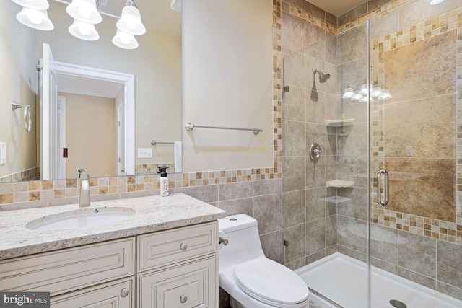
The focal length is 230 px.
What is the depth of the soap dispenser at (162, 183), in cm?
139.6
